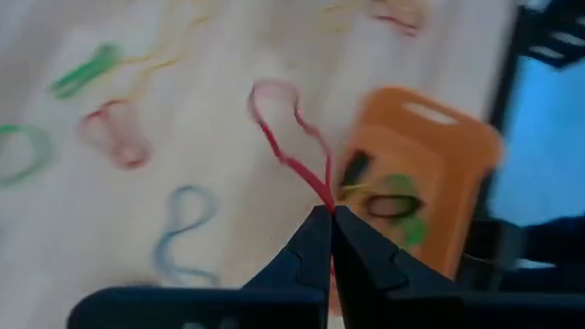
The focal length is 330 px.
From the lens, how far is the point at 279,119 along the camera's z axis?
1.163ft

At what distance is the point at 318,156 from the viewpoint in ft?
1.160

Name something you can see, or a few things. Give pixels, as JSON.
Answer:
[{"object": "red rubber band", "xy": [289, 139]}]

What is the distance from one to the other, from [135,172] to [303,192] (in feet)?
0.565

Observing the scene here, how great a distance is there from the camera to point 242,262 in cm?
32.5

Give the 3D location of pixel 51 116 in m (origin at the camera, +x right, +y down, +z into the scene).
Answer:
(-0.243, -0.048, 0.322)

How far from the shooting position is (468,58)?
40.1 centimetres

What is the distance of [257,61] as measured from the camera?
362mm

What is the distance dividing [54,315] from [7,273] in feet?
0.192

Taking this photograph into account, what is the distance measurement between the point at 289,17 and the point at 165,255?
0.960 ft

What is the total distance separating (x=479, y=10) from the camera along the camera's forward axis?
0.414 meters

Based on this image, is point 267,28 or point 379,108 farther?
point 267,28

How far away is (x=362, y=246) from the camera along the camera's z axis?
75 mm

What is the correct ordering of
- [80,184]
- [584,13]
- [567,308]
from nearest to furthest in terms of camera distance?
[567,308], [80,184], [584,13]

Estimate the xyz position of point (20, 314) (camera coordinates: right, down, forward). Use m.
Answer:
(-0.248, 0.137, 0.291)

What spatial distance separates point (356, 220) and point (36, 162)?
1.145 feet

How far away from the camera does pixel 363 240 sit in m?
0.078

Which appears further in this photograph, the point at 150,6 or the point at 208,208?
the point at 150,6
